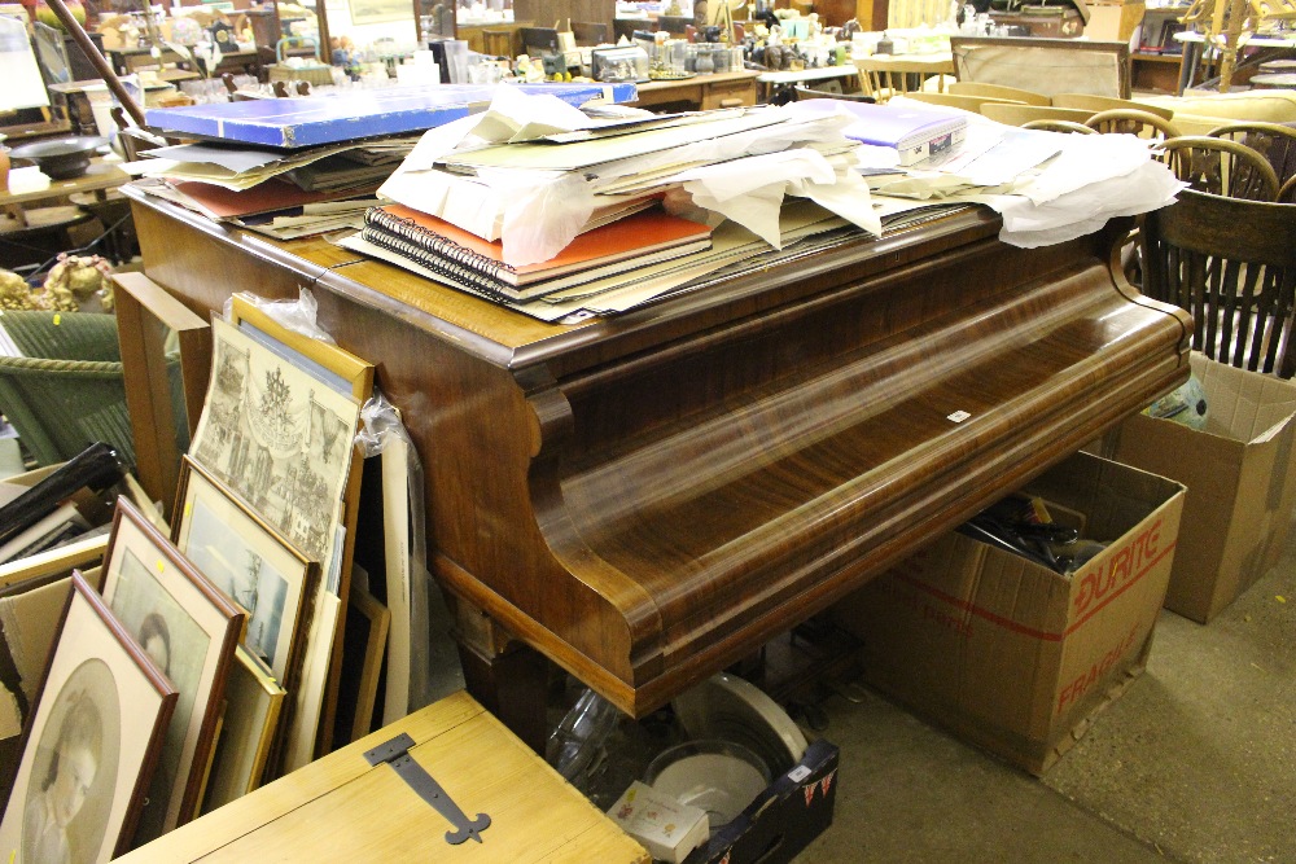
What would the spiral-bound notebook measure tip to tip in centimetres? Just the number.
44
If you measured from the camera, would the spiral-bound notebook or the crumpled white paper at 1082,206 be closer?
spiral-bound notebook
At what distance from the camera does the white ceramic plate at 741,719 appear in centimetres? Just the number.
224
